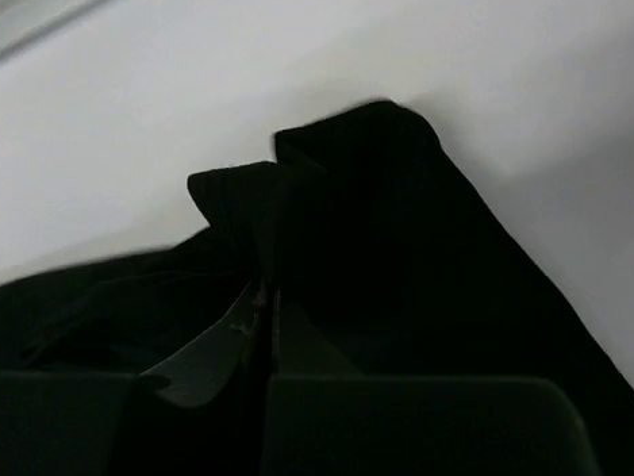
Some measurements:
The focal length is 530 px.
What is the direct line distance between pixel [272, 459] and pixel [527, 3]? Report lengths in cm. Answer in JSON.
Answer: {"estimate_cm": 20.7}
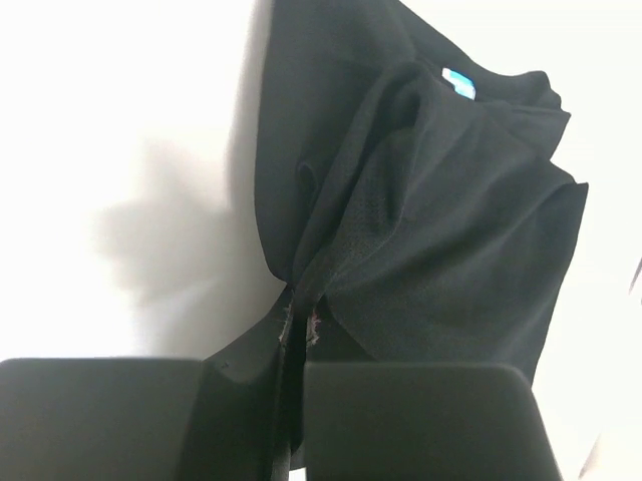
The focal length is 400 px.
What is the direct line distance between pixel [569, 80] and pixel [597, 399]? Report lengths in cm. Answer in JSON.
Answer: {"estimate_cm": 60.4}
